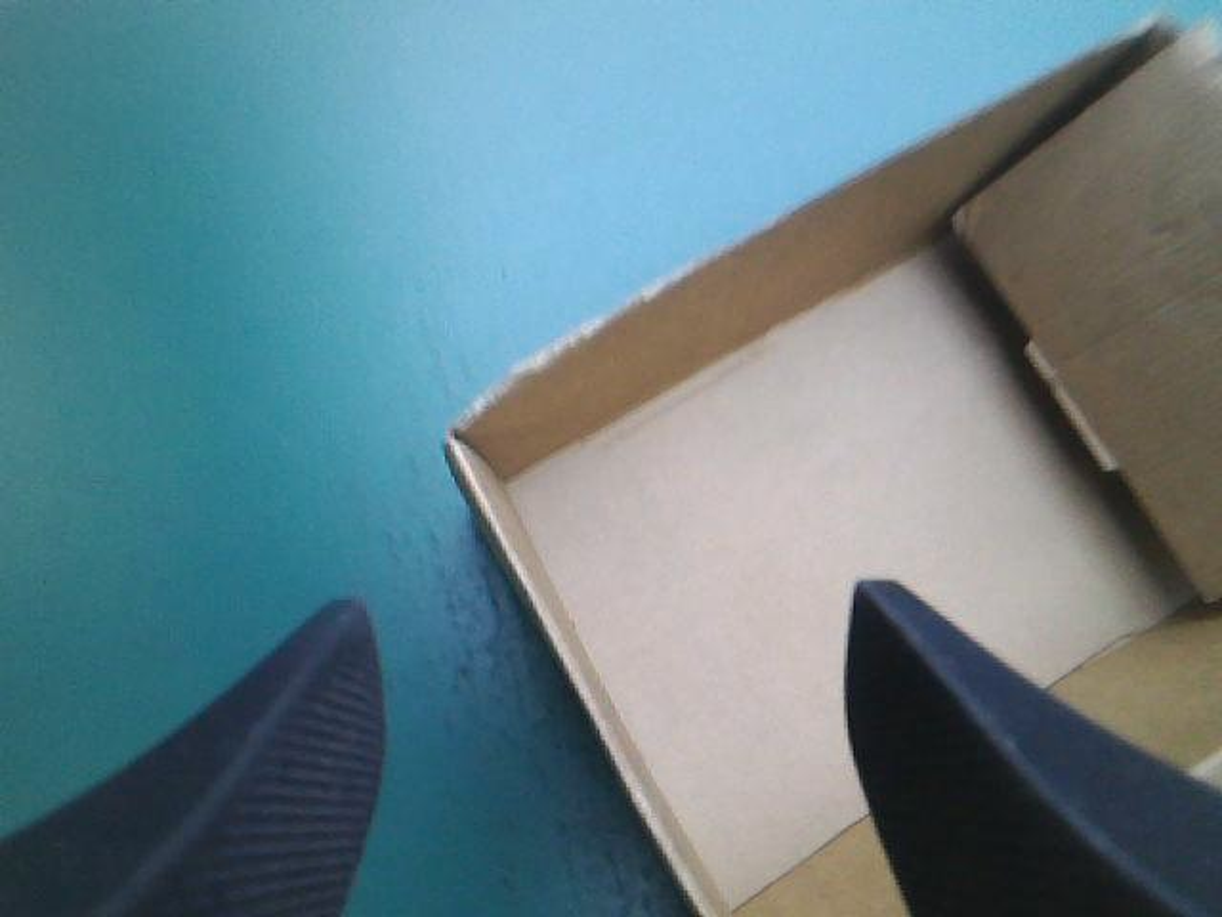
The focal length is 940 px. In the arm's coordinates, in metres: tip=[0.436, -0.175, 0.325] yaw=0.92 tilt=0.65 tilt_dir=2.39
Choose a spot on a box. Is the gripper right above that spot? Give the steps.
Box: at (816, 415)
Spot straight below the gripper: (562, 682)
Gap right in the picture ≈ 0.112 m
Gap up in the picture ≈ 0.109 m
Picture right, in the arm's axes = (cos(yaw), sin(yaw)) = (cos(0.92), sin(0.92)) = (0.606, 0.796)
Picture up, in the arm's axes = (-sin(yaw), cos(yaw)) = (-0.796, 0.606)
Move = gap right · picture right + gap up · picture up = 0.112 · (0.606, 0.796) + 0.109 · (-0.796, 0.606) = (-0.019, 0.155) m
New position = tip + move = (0.436, -0.175) + (-0.019, 0.155) = (0.417, -0.020) m
Length of the move = √((-0.019)² + 0.155²) = 0.156 m
Lined up (within 0.02 m)? 0.156 ≥ 0.02, so no
